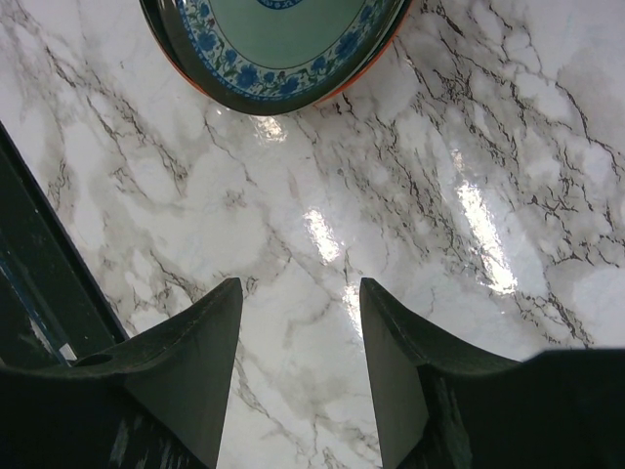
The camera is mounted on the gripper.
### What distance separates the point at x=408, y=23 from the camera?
About 0.206m

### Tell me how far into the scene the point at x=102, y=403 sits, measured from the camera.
About 0.054m

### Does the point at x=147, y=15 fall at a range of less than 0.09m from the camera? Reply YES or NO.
NO

